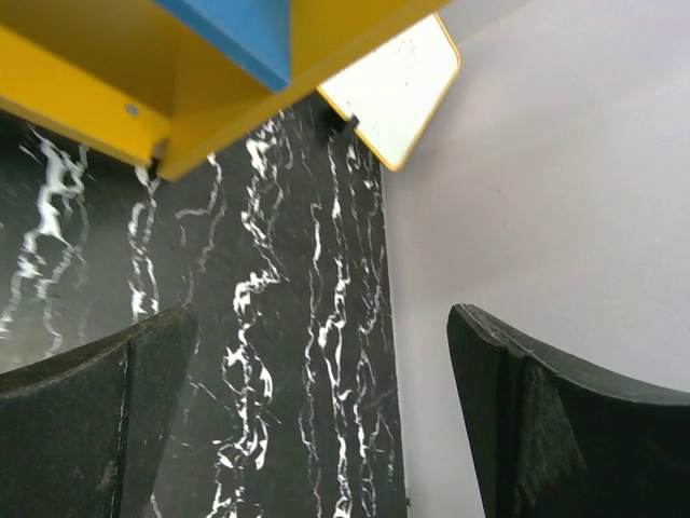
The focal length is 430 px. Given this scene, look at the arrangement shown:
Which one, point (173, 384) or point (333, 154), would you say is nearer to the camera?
point (173, 384)

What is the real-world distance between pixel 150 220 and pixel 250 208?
10.4 centimetres

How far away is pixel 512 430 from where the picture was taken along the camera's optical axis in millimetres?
96

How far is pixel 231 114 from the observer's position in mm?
276

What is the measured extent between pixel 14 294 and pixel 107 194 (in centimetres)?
8.7

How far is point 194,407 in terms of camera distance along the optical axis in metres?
0.299

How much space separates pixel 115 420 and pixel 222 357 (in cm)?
24.4

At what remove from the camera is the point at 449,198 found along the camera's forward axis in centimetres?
60.3

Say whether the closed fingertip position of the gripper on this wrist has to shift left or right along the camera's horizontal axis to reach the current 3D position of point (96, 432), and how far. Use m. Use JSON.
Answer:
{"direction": "left", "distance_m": 0.042}

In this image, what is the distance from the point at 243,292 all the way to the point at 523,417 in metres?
0.299

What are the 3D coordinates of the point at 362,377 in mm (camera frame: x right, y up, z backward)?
(19, -125, -467)

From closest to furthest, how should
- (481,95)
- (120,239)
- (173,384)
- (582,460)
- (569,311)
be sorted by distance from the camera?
(582,460) < (173,384) < (120,239) < (569,311) < (481,95)

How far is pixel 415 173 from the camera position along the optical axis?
654 mm

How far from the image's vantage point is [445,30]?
0.596 metres

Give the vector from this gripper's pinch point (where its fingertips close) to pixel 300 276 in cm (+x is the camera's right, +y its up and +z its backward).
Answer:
(-3.8, 0.3, -27.7)

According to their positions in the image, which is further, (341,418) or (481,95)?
(481,95)

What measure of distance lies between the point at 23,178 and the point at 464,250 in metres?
0.472

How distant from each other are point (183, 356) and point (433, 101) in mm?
584

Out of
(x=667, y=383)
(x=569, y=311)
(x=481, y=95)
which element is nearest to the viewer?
(x=667, y=383)

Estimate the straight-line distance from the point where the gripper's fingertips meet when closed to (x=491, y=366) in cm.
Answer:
6.2

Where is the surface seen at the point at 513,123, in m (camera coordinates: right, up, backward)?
(0.227, 0.189, -0.571)

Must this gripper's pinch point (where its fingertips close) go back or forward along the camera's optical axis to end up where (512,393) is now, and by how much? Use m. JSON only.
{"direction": "back", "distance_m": 0.054}

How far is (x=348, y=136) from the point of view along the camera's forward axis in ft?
1.738

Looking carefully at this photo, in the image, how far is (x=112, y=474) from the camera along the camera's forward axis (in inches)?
3.58

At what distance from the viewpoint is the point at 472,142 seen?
0.602 meters

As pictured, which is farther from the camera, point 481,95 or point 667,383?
point 481,95

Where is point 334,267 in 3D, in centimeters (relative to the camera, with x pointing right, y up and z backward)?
(-1.2, -0.5, -47.9)
